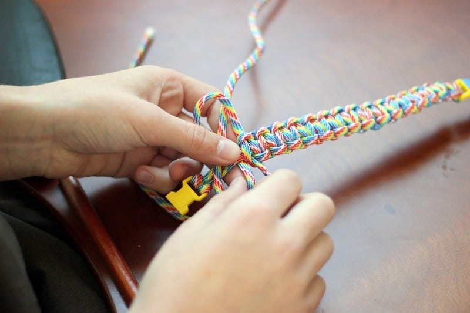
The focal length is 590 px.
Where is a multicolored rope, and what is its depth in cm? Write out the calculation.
Position in the image: (143, 47)
Edges: (131, 67), (153, 27)
Size in the image = √((153 − 131)² + (67 − 27)²) = 46 px
True size ≈ 3.4 cm
Distance from the camera = focal length × true size ÷ size in the image = 590 × 3.4 ÷ 46 = 43.6 cm
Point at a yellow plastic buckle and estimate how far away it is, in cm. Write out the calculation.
Position in the image: (184, 197)
Edges: (173, 205), (194, 191)
Size in the image = √((194 − 173)² + (205 − 191)²) = 25 px
True size ≈ 1.5 cm
Distance from the camera = focal length × true size ÷ size in the image = 590 × 1.5 ÷ 25 = 35.4 cm
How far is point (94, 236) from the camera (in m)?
0.343
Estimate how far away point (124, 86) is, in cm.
33.7
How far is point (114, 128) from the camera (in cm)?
32.5
